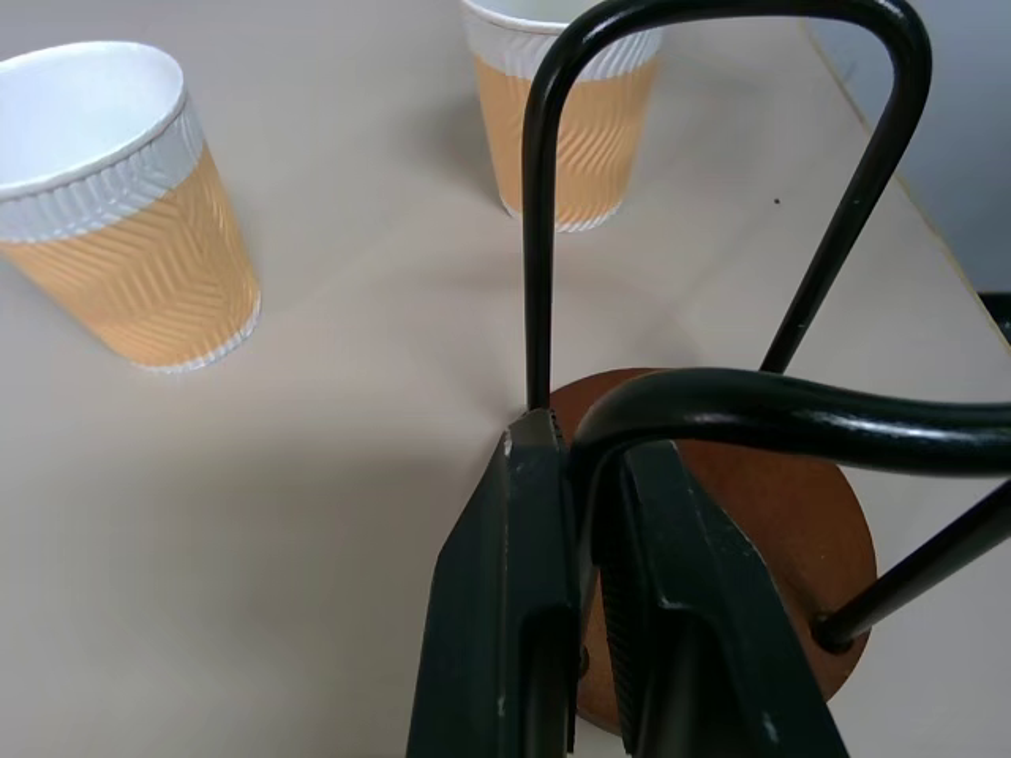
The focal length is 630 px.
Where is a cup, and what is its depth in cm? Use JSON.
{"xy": [117, 220], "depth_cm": 17.3}
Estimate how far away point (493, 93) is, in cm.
22.3
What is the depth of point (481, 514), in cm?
7.2
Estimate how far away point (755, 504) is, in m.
0.175
